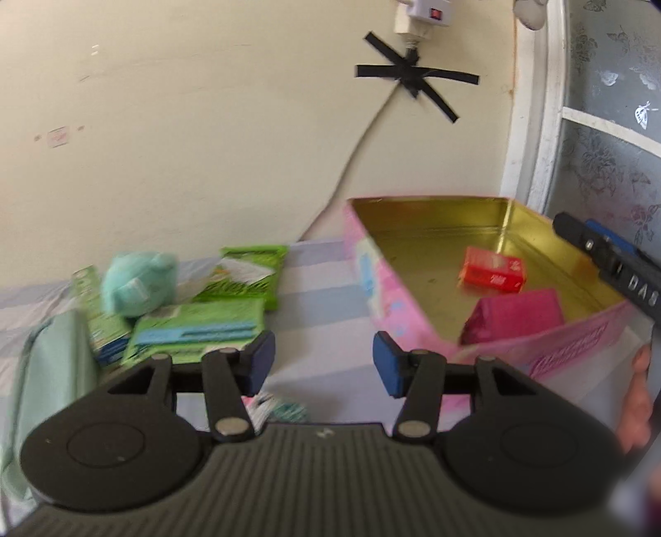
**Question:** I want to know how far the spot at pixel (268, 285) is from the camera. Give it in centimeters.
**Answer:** ~31.4 cm

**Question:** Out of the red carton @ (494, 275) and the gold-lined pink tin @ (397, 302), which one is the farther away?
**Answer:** the red carton

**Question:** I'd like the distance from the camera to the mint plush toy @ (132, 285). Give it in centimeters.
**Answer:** ~22.2 cm

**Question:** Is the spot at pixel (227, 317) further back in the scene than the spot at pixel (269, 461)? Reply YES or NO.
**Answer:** YES

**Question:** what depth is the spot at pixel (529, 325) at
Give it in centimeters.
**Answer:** ~22.4 cm

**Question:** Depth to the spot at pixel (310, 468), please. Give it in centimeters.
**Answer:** ~4.8 cm

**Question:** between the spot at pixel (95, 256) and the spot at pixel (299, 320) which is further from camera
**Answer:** the spot at pixel (95, 256)

